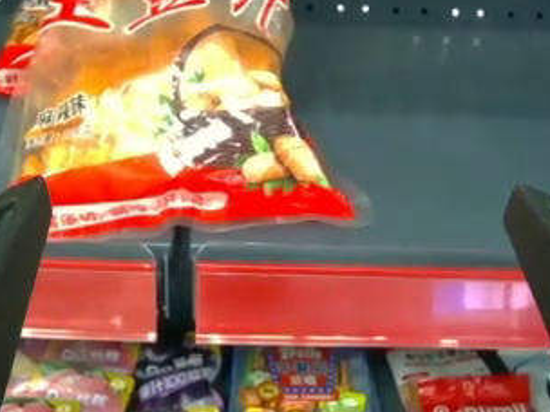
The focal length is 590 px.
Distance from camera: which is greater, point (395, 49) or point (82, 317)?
point (395, 49)
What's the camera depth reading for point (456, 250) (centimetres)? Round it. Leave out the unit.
31
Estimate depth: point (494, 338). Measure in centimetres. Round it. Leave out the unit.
33
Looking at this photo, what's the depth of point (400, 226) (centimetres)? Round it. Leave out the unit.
32
